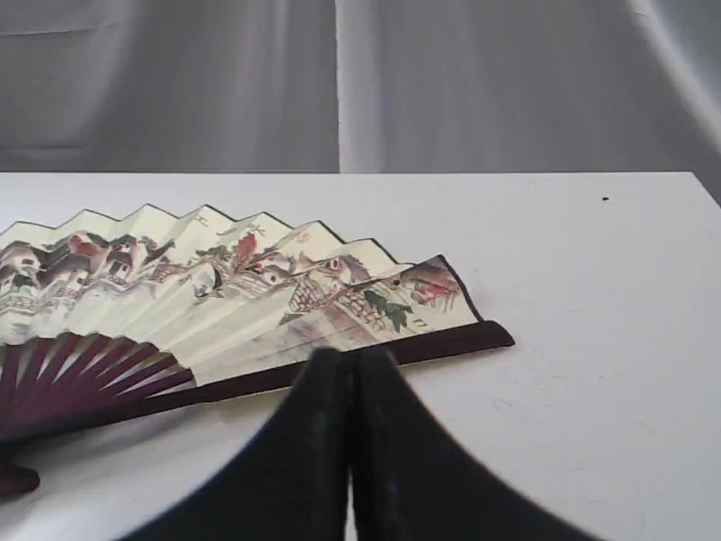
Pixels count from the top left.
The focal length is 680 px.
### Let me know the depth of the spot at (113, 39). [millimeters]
1019 millimeters

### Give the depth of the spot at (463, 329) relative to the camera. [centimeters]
45.3 centimeters

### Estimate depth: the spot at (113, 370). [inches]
16.5 inches

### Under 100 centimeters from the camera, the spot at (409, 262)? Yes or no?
Yes

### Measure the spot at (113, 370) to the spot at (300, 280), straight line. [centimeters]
14.6 centimeters

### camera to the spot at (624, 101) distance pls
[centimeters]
98.1 centimeters

